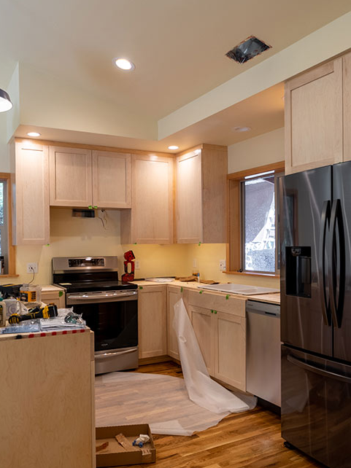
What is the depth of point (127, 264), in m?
4.875
